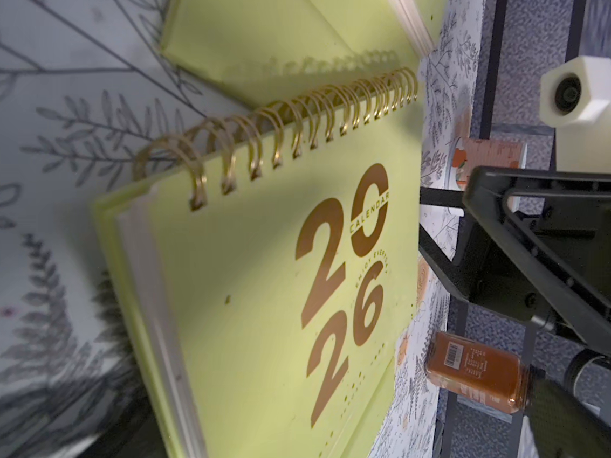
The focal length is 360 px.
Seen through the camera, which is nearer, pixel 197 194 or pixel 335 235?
pixel 197 194

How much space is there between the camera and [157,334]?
78 mm

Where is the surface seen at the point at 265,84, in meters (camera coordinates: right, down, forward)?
(-0.011, -0.041, 0.107)

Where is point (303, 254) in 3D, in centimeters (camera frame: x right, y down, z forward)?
(0.0, 0.7, 11.6)

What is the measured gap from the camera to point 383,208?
0.545ft

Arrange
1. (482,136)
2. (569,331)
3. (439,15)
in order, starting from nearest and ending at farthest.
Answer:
(569,331), (439,15), (482,136)

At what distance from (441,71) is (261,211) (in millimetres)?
234

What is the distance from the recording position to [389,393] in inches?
10.51

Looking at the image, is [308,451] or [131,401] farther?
[308,451]

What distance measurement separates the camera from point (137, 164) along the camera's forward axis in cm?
8.4

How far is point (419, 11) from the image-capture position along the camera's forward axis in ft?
0.552

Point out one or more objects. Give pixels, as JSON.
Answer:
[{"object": "gold rings", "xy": [277, 133]}]

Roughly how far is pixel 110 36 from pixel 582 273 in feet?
0.562

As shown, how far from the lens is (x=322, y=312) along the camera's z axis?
0.439 feet

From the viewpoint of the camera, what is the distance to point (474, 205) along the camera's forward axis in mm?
128

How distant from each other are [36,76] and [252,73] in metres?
0.050

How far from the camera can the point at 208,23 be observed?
0.287 feet

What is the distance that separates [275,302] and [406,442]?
1.023 feet
